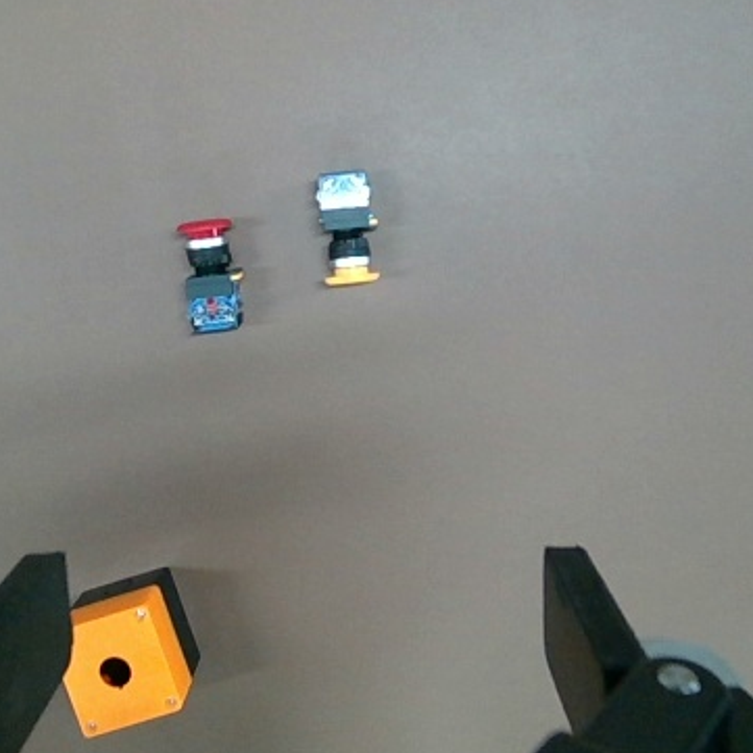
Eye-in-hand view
the orange box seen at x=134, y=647 left or right of hand - left
the orange box depth from viewpoint - 0.539 meters
